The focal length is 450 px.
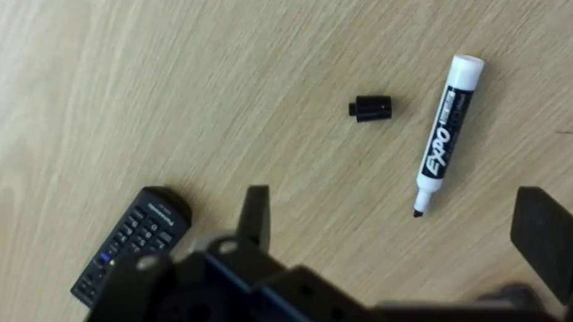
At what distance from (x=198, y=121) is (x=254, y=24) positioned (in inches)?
3.61

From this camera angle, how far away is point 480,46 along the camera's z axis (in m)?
0.28

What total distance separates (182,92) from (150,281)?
269 mm

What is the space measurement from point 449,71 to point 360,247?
0.16 meters

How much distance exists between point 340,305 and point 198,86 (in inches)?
11.18

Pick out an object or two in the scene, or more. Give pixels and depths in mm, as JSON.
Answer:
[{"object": "short black cap", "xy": [372, 108], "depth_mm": 302}, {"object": "black remote control", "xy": [131, 238], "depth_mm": 397}]

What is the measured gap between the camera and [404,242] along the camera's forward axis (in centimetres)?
35.1

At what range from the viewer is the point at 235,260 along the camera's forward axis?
0.364 feet

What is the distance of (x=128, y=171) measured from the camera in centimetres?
40.0

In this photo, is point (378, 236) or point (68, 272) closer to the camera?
point (378, 236)

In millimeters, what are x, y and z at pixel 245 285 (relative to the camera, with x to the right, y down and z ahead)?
(-9, 27, 100)

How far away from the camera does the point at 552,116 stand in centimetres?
28.2

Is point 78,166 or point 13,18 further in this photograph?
point 78,166

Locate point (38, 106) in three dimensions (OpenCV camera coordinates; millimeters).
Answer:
(-214, -48, 400)

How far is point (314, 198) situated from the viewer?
0.36 metres

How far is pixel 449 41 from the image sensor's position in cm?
28.2

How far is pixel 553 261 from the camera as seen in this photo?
131 mm

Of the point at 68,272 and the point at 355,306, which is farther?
the point at 68,272
